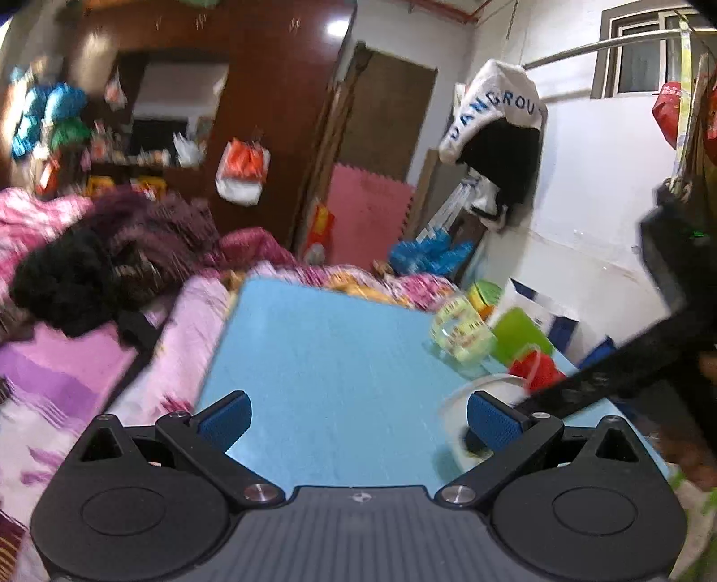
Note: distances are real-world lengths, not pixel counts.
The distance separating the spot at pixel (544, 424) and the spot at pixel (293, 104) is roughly 8.1 ft.
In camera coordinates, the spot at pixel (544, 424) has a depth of 0.3 ft.
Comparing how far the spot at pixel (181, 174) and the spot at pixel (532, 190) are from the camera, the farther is the spot at pixel (181, 174).
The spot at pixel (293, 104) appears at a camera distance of 6.4 ft.
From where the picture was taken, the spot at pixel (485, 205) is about 4.7 ft away.
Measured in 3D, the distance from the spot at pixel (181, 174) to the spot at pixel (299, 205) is 3.1 ft.
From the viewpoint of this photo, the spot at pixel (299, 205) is 7.8 ft away.
